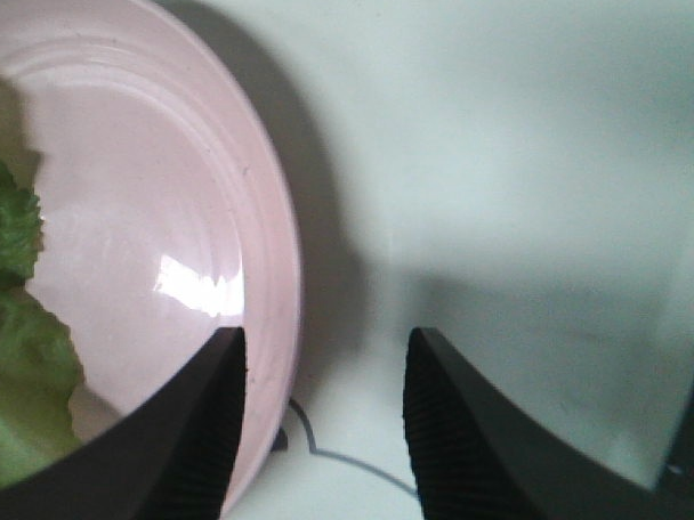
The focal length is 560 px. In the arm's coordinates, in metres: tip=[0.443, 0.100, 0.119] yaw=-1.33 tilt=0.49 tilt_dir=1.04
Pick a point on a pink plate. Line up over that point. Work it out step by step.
Pink plate: at (91, 89)
Where the gripper would land: (384, 324)
Gap right in the image ≈ -0.108 m
Gap up in the image ≈ 0.074 m
Image right, in the arm's axes = (cos(yaw), sin(yaw)) = (cos(-1.33), sin(-1.33)) = (0.238, -0.971)
Image up, in the arm's axes = (-sin(yaw), cos(yaw)) = (0.971, 0.238)
Move = gap right × image right + gap up × image up = -0.108 × (0.238, -0.971) + 0.074 × (0.971, 0.238) = (0.046, 0.122) m
Target = tip + move = (0.443, 0.100) + (0.046, 0.122) = (0.489, 0.222) m
Distance to move = √(0.046² + 0.122²) = 0.130 m
Lined up already (within 0.02 m)? 0.130 ≥ 0.02, so no
